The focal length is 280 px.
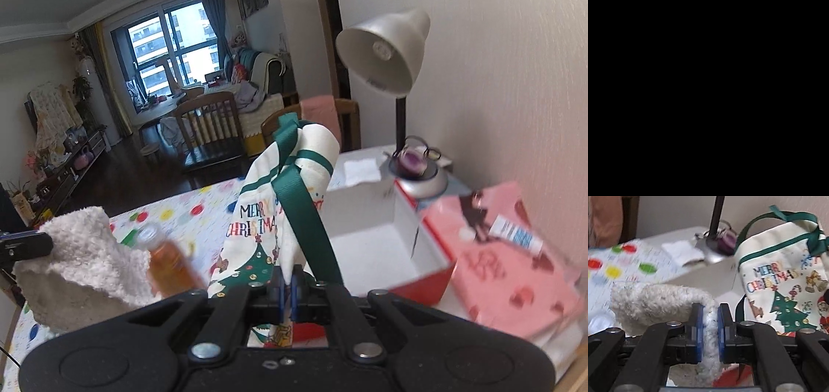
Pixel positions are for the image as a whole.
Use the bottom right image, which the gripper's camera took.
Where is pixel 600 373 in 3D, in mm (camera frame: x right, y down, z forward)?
(-31, 24, 74)

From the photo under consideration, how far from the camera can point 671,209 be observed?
1116 millimetres

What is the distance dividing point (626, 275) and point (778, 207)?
511 millimetres

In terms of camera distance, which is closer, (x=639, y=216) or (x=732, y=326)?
(x=732, y=326)

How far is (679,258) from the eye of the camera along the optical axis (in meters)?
0.764

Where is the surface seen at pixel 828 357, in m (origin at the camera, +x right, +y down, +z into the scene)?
(0.036, 0.020, 0.077)

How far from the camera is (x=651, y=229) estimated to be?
125.4 centimetres

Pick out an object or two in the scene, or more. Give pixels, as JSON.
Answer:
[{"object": "fluffy white cloth", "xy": [657, 300]}]

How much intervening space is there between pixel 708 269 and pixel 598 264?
301mm

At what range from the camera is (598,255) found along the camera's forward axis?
711mm

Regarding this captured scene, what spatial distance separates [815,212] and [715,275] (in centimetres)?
39.3

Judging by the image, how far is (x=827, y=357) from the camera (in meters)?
0.077

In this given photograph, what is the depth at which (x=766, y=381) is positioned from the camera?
0.224 ft

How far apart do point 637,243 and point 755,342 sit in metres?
0.752

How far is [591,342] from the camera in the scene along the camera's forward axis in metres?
0.088

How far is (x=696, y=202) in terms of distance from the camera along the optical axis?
1.023 metres
